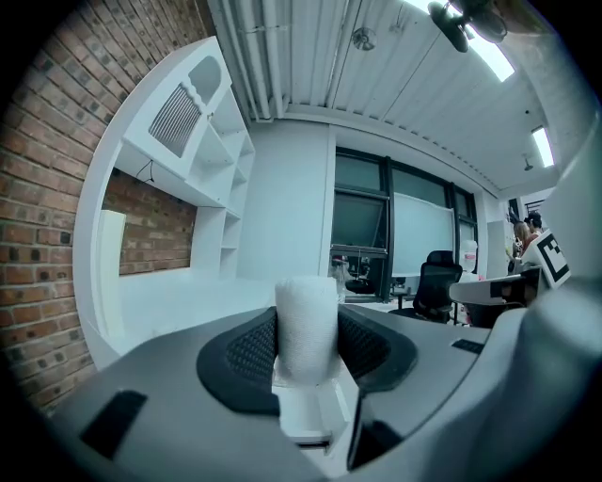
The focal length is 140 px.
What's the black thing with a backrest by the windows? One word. Chair
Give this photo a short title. Gripper in a brick-walled office
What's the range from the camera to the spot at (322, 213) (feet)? ~4.7 ft.
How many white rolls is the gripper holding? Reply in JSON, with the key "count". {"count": 1}
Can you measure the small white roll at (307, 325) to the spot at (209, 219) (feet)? ~3.1 ft.
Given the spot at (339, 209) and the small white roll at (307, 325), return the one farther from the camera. The spot at (339, 209).
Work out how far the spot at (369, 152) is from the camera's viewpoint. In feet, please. ~6.0 ft.
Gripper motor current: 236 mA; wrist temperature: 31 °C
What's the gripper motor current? 236 mA
